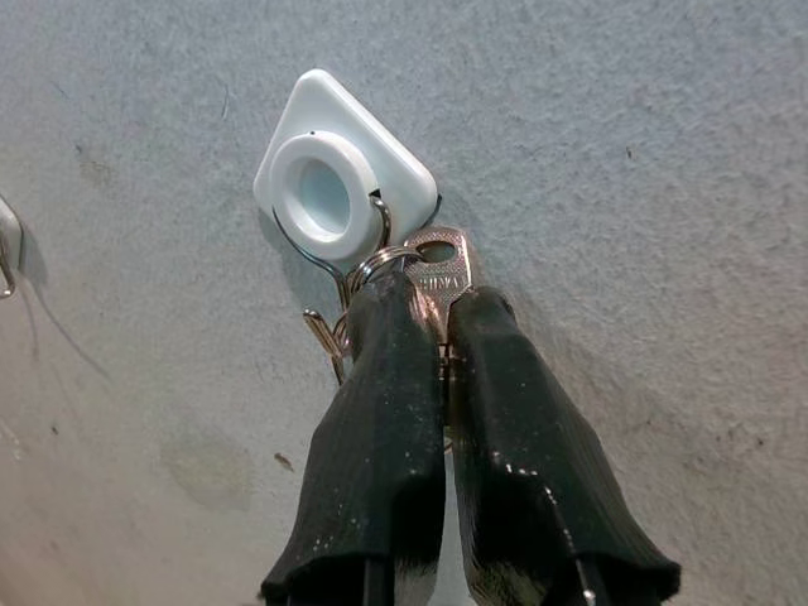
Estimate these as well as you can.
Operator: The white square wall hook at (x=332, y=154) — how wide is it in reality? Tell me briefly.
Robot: To grasp the white square wall hook at (x=332, y=154), the gripper must open about 0.042 m.
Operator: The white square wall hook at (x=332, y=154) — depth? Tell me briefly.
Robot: The white square wall hook at (x=332, y=154) sits 0.116 m from the camera.
